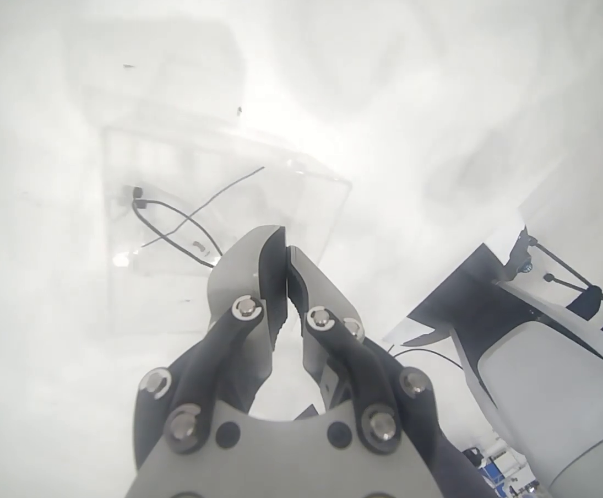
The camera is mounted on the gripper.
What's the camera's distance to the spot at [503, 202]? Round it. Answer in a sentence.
The camera is 9 inches from the spot at [503, 202].
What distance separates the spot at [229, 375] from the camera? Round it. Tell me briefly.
About 3 inches from the camera.
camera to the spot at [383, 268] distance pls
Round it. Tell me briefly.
About 9 inches from the camera.
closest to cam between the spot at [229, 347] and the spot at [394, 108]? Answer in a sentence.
Pretty sure it's the spot at [229, 347].
